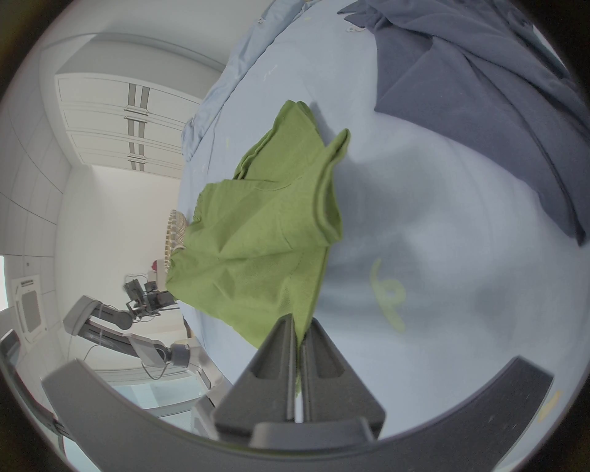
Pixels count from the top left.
(1) In this image, which is closer: the spot at <419, 244> or the spot at <353, 121>? Tell me briefly.
Solution: Looks like the spot at <419, 244>.
(2) Distance of the spot at <185, 153> from the lens? I need it in cm. Answer in a sentence.
Solution: Its depth is about 86.8cm.
(3) How much distance separates the camera from the spot at <421, 158>? I need it in cm. Answer in a sentence.
Solution: The depth is 8.5cm.
